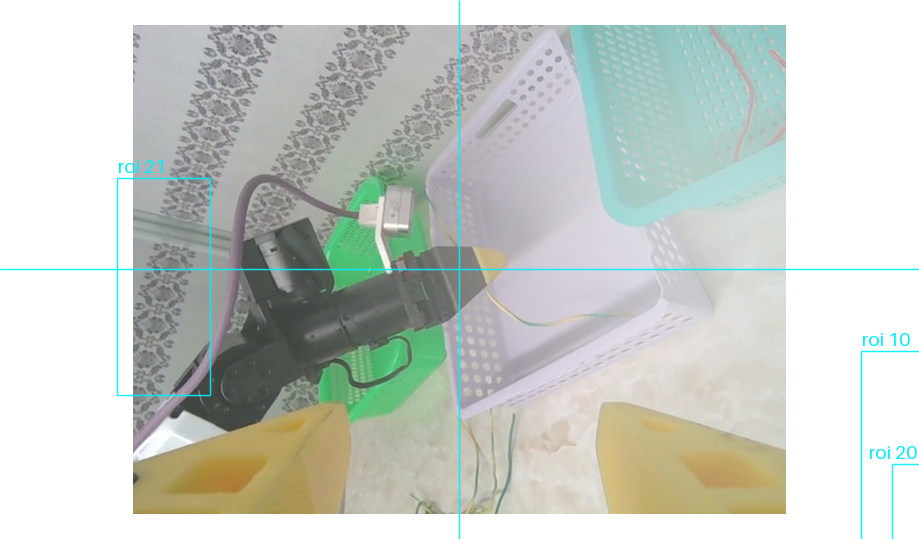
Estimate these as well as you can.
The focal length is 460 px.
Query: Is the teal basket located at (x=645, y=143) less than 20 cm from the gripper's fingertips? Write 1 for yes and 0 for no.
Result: 0
